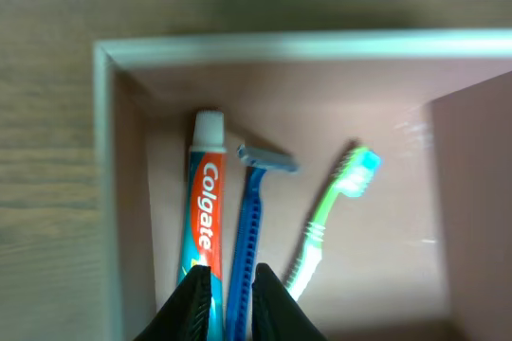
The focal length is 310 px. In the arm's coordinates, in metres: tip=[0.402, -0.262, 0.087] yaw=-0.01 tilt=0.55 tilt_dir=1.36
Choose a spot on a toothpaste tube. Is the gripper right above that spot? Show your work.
Toothpaste tube: at (201, 244)
Going straight down, the gripper lands at: (205, 243)
Gap right in the picture ≈ -0.002 m
Gap up in the picture ≈ -0.001 m
Picture right, in the arm's axes = (cos(yaw), sin(yaw)) = (cos(-0.01), sin(-0.01)) = (1.000, -0.010)
Picture up, in the arm's axes = (-sin(yaw), cos(yaw)) = (0.010, 1.000)
Move = gap right · picture right + gap up · picture up = -0.002 · (1.000, -0.010) + (-0.001) · (0.010, 1.000) = (-0.002, -0.001) m
Goal = tip + move = (0.402, -0.262) + (-0.002, -0.001) = (0.400, -0.263) m
Length of the move = √((-0.002)² + (-0.001)²) = 0.002 m
Lined up (within 0.02 m)? 0.002 < 0.02, so yes
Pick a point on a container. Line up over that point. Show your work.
Container: at (414, 91)
Going straight down, the gripper lands at: (205, 243)
Gap right in the picture ≈ 0.126 m
Gap up in the picture ≈ 0.090 m
Picture right, in the arm's axes = (cos(yaw), sin(yaw)) = (cos(-0.01), sin(-0.01)) = (1.000, -0.010)
Picture up, in the arm's axes = (-sin(yaw), cos(yaw)) = (0.010, 1.000)
Move = gap right · picture right + gap up · picture up = 0.126 · (1.000, -0.010) + 0.090 · (0.010, 1.000) = (0.127, 0.089) m
Goal = tip + move = (0.402, -0.262) + (0.127, 0.089) = (0.529, -0.173) m
Length of the move = √(0.127² + 0.089²) = 0.155 m
Lined up before moving (within 0.02 m)? 0.155 ≥ 0.02, so no
